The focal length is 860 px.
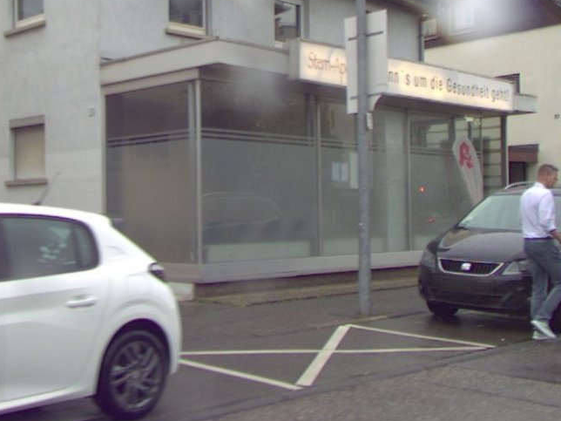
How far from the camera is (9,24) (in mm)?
15307

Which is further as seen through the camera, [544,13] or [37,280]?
[544,13]

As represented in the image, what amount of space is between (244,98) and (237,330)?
7005 mm

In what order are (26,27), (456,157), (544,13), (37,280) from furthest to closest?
(544,13)
(456,157)
(26,27)
(37,280)

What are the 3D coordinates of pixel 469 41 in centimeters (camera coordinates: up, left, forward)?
(524, -587, 2943)

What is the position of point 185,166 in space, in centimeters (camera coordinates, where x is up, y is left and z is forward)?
(63, 140, 1252)

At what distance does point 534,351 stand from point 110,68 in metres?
7.50

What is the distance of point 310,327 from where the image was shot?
9.98 meters

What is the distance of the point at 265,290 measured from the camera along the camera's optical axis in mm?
12572

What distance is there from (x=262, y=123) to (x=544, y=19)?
1410 centimetres

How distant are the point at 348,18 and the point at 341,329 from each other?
13.6ft

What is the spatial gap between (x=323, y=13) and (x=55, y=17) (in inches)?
242

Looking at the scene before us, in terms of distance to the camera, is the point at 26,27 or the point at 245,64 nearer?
the point at 245,64

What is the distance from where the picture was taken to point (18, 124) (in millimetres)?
15276

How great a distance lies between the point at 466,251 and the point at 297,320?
7.31 ft

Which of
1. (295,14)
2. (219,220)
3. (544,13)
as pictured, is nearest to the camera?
(219,220)

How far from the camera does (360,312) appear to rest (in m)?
11.2

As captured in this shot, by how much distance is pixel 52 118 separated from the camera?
14476 millimetres

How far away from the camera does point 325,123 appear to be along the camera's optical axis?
17098 millimetres

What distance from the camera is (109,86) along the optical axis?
44.3ft

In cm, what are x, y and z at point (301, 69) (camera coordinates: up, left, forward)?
(202, -27, 1308)

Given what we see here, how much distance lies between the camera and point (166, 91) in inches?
569

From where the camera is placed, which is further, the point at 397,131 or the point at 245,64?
the point at 397,131
